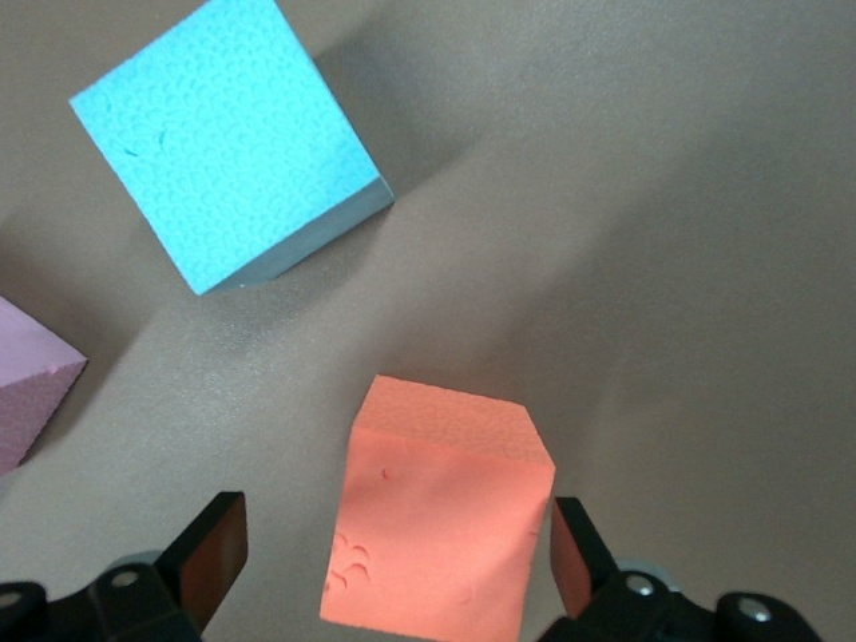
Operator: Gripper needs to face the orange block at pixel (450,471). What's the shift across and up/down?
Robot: The offset is 15 millimeters to the right and 23 millimeters up.
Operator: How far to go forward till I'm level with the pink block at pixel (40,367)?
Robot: It's 21 millimeters.
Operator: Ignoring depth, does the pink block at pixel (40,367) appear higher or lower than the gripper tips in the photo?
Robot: The pink block at pixel (40,367) is higher in the photo.
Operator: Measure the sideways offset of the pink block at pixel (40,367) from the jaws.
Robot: Around 128 millimeters to the left.
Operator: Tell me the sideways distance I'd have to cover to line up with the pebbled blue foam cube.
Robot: Something like 43 millimeters to the left.
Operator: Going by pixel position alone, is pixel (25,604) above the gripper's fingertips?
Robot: No.
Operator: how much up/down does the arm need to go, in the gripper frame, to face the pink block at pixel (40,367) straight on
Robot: It's 46 millimeters up.
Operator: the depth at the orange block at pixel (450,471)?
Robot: It's about 146 millimeters away.
